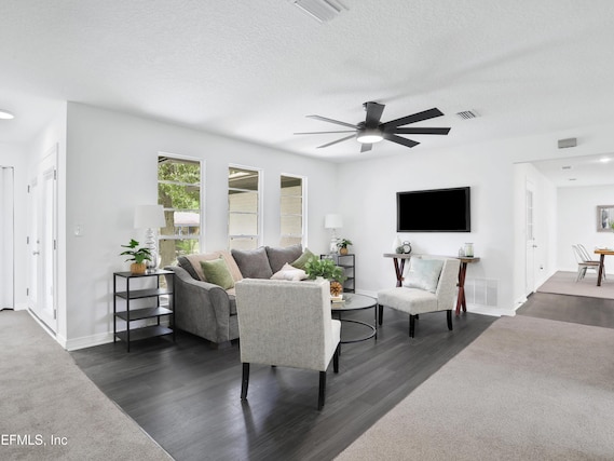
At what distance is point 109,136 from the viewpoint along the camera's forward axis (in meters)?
4.08

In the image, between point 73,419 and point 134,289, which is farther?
point 134,289

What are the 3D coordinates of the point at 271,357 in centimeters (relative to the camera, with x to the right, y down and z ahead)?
(-26, 93, 267)

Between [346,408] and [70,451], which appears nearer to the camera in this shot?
[70,451]

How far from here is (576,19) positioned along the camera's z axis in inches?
95.6

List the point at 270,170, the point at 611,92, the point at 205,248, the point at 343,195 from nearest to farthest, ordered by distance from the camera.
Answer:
1. the point at 611,92
2. the point at 205,248
3. the point at 270,170
4. the point at 343,195

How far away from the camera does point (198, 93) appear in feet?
11.8

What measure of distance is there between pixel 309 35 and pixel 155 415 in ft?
9.27

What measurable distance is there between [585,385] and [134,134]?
201 inches

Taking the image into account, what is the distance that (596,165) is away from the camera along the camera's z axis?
684cm

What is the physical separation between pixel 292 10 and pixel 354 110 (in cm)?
199

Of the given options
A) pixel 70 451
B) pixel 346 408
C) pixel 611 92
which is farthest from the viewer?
pixel 611 92

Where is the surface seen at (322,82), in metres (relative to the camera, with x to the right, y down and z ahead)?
(0.14, -1.37, 3.40)

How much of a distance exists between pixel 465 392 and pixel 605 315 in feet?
13.5

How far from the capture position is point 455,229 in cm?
593

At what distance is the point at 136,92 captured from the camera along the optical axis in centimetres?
356

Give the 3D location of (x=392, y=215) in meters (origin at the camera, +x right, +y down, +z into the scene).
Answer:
(1.52, -0.27, 6.64)

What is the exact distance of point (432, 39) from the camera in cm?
264

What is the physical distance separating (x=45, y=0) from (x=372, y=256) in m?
5.82

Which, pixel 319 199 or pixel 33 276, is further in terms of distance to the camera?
pixel 319 199

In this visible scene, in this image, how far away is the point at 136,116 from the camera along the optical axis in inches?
169

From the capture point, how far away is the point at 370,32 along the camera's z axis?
2.55 m

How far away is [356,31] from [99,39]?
5.98 ft
